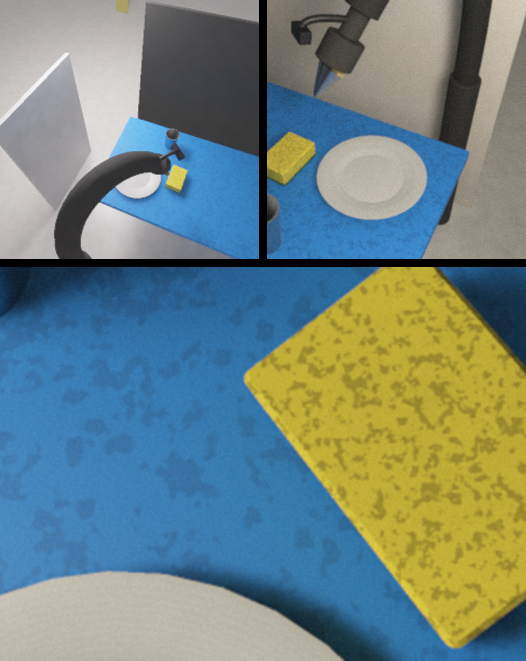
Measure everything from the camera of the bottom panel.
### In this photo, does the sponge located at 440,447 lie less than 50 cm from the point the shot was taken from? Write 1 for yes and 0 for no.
1

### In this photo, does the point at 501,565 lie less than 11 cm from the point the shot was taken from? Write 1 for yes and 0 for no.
0

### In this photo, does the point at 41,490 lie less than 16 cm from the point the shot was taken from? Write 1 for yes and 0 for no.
0

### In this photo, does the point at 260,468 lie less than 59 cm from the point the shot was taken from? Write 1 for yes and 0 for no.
1

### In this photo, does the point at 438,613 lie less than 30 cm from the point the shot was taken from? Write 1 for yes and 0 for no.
1

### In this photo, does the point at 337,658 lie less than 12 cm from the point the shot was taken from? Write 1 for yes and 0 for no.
0

